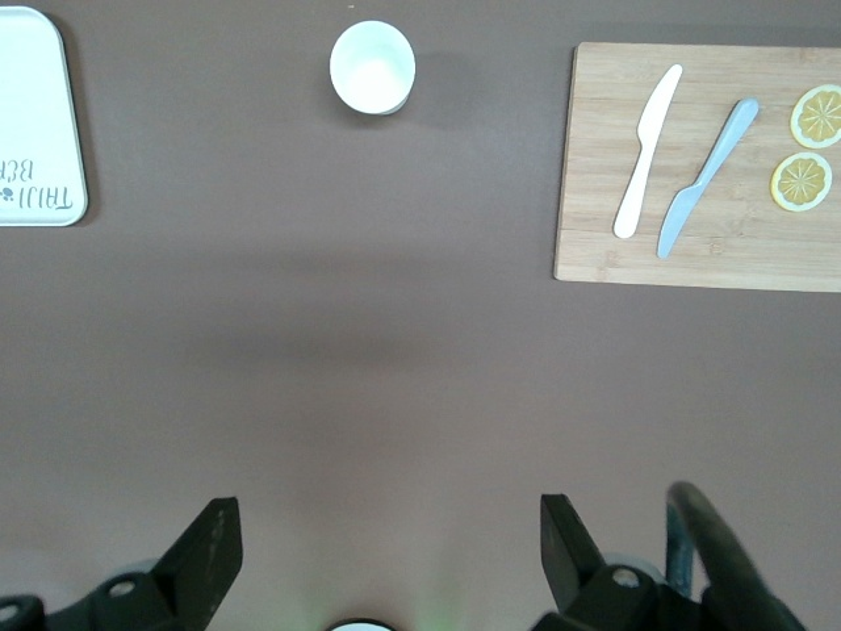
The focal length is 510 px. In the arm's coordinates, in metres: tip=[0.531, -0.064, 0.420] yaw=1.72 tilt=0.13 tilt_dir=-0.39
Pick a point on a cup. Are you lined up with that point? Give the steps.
Cup: at (372, 58)
Going straight down, the gripper lands at: (434, 287)
Gap right in the picture ≈ -0.053 m
Gap up in the picture ≈ 0.224 m
Picture right, in the arm's axes = (cos(yaw), sin(yaw)) = (cos(1.72), sin(1.72)) = (-0.149, 0.989)
Picture up, in the arm's axes = (-sin(yaw), cos(yaw)) = (-0.989, -0.149)
Move = gap right * picture right + gap up * picture up = -0.053 * (-0.149, 0.989) + 0.224 * (-0.989, -0.149) = (-0.214, -0.086) m
Target = tip + move = (0.531, -0.064) + (-0.214, -0.086) = (0.317, -0.150) m
Distance to move = sqrt((-0.214)^2 + (-0.086)^2) = 0.231 m
Lined up (within 0.02 m)? 0.231 >= 0.02, so no
